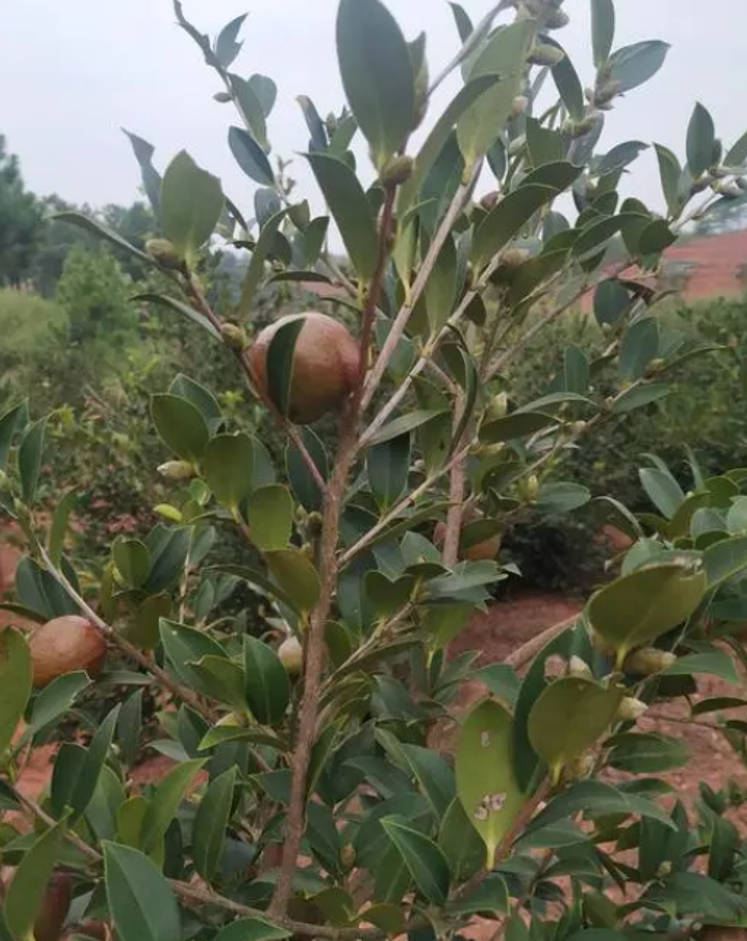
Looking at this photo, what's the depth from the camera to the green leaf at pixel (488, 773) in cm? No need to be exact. 49 cm
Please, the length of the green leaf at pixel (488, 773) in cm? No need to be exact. 6 cm
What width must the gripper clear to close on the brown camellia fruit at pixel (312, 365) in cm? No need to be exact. 4 cm
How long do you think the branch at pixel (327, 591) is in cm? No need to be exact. 31 cm
